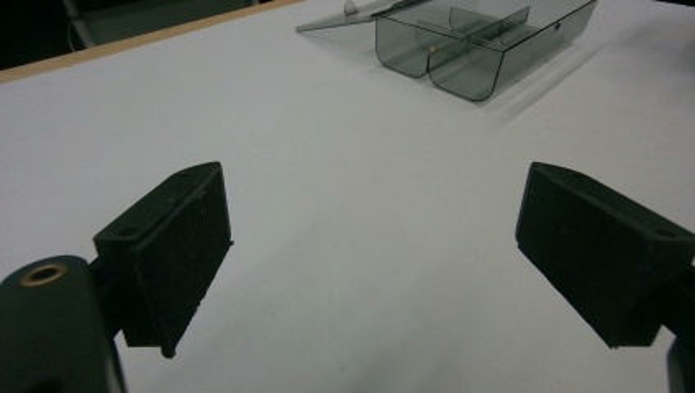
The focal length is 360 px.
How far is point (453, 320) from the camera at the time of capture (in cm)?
15.7

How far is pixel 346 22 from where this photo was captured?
0.432 m

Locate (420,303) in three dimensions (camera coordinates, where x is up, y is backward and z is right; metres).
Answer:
(-0.049, -0.163, 0.033)

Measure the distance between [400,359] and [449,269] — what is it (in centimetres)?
5.2

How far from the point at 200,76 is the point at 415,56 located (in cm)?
20.5

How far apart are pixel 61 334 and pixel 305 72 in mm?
322

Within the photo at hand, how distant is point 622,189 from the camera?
0.213 m

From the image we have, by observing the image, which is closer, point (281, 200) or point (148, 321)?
point (148, 321)

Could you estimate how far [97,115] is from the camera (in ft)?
0.970

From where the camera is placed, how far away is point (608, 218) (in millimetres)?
72

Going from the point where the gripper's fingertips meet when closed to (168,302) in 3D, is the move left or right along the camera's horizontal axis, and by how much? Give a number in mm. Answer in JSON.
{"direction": "left", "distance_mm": 46}

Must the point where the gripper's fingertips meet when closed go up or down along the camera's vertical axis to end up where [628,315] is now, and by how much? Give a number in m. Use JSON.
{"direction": "down", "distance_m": 0.021}

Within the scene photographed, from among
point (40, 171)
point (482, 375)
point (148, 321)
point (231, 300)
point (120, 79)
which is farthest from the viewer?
point (120, 79)

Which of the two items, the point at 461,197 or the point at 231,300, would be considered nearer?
the point at 231,300

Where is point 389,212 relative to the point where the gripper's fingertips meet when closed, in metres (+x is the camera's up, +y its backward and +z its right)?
(-0.007, -0.094, 0.014)

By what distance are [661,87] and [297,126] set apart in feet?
1.015

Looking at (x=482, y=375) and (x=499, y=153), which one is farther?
(x=499, y=153)

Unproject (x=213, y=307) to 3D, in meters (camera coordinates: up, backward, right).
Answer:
(-0.051, -0.165, -0.062)

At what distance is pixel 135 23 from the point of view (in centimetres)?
155.1

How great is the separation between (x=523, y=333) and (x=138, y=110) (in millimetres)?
321

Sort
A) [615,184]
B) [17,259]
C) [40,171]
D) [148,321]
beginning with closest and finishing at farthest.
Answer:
1. [148,321]
2. [17,259]
3. [615,184]
4. [40,171]

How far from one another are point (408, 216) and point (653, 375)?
0.121 metres

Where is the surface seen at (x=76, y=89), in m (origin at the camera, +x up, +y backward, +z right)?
(0.102, -0.334, -0.257)

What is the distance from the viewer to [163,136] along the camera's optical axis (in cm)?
27.0

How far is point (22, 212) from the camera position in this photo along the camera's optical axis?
0.215m

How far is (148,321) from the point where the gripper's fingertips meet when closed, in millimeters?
69

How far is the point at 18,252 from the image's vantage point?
0.191 m
